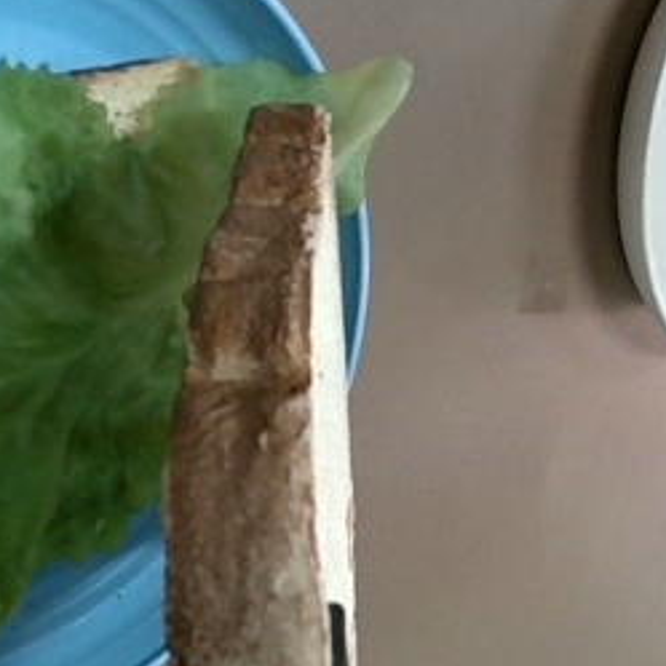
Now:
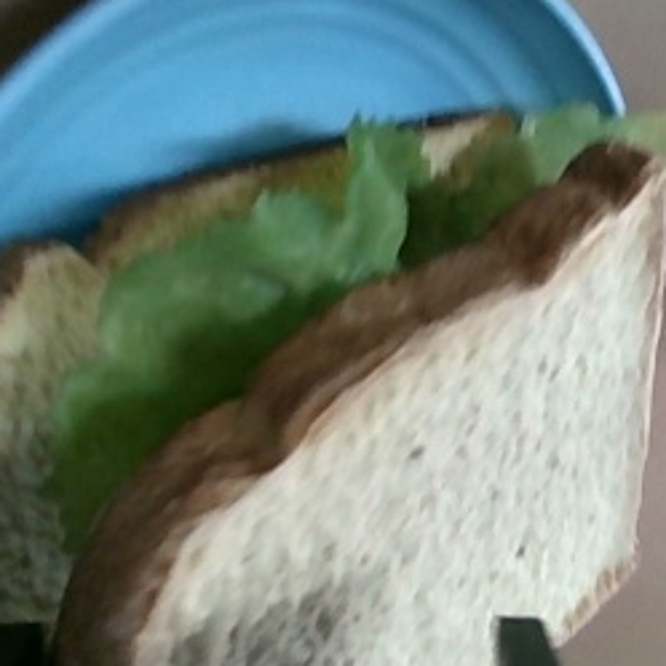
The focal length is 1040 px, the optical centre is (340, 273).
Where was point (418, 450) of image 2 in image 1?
moved
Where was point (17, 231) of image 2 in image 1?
out of view
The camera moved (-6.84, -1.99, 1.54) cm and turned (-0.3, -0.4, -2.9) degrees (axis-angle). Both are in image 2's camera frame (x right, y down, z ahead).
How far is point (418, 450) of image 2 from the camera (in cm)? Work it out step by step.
Same point in image 1: it moved, so can't triangulate
Estimated depth ≈ 17.0 cm
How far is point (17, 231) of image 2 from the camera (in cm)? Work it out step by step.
Same point in image 1: out of view, so can't triangulate
Estimated depth ≈ 17.4 cm
